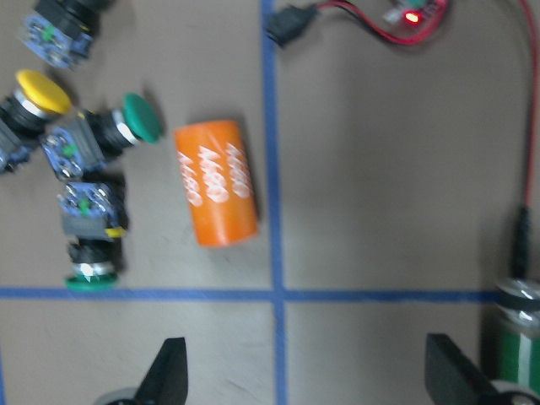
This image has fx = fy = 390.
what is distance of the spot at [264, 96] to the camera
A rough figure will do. 29 cm
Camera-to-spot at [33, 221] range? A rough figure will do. 32 cm
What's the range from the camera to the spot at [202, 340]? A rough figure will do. 32 cm
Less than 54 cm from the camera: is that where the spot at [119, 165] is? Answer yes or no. Yes
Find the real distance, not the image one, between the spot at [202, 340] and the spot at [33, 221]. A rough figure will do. 17 cm
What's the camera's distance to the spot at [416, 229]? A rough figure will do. 30 cm
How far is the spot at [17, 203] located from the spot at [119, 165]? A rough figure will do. 9 cm
